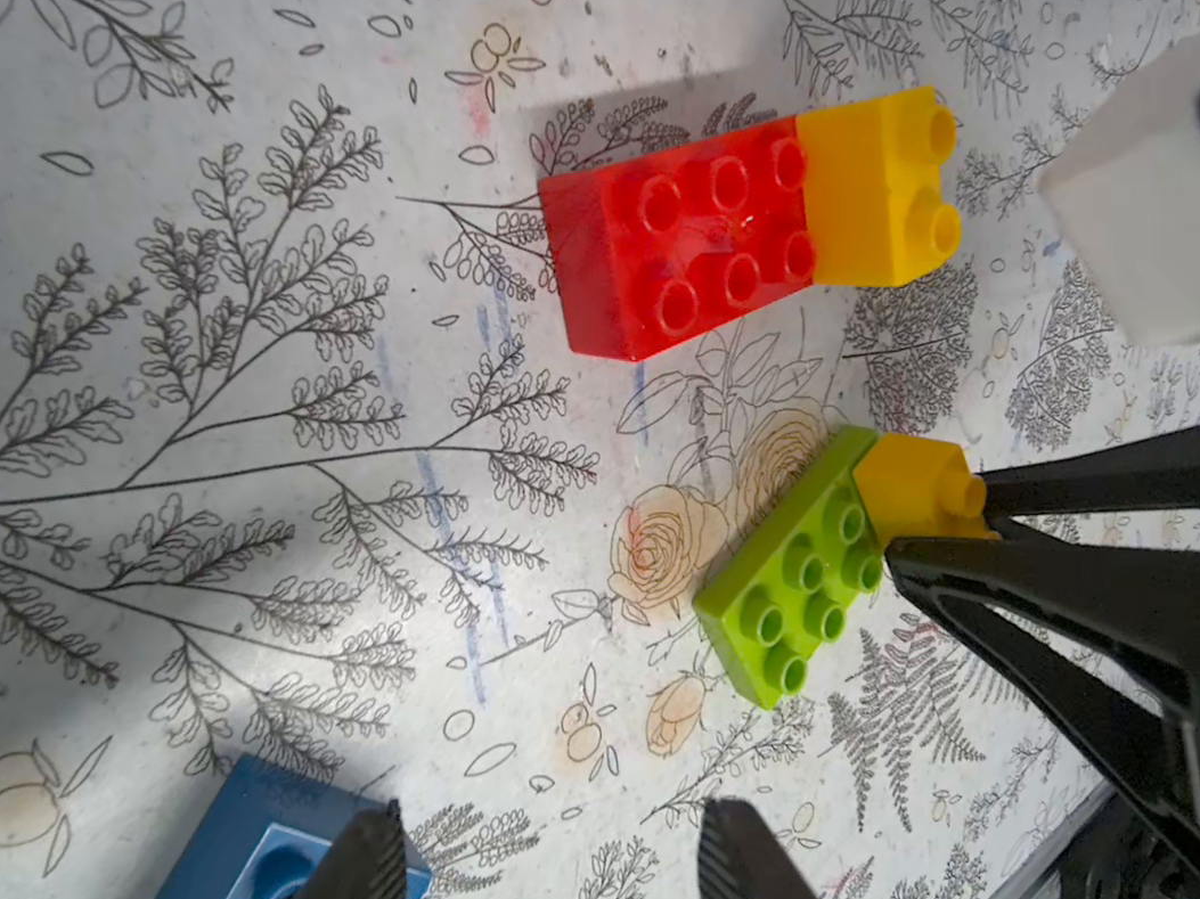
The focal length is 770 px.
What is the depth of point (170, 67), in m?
0.107
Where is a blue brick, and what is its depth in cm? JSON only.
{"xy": [272, 820], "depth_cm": 11.1}
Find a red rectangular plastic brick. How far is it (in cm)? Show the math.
Position in the image: (683, 246)
Opposite edges: (662, 152), (707, 331)
Size in pixels = √((707 - 662)² + (331 - 152)²) = 185 px
Physical size ≈ 3.1 cm
Distance = focal length × physical size / size in pixels = 770 × 3.1 / 185 = 12.9 cm
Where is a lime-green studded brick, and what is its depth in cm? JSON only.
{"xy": [805, 564], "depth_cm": 17.6}
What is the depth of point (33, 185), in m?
0.100
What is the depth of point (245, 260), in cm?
11.5
